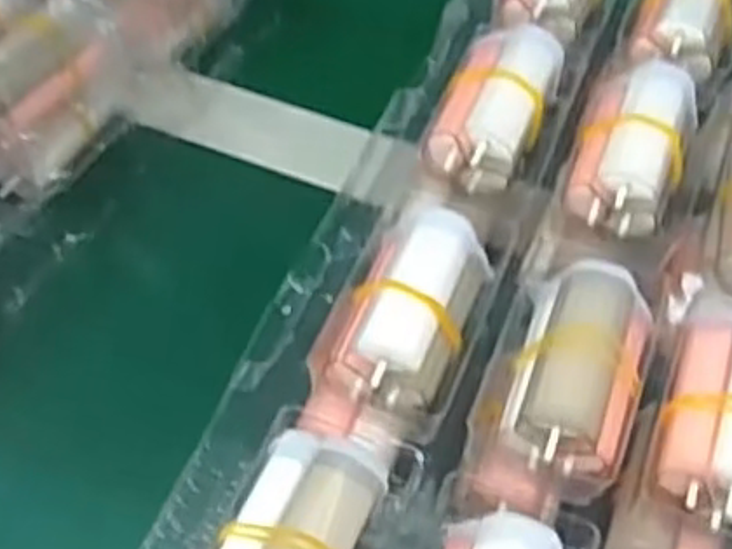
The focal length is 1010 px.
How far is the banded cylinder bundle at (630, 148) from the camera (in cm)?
36.1
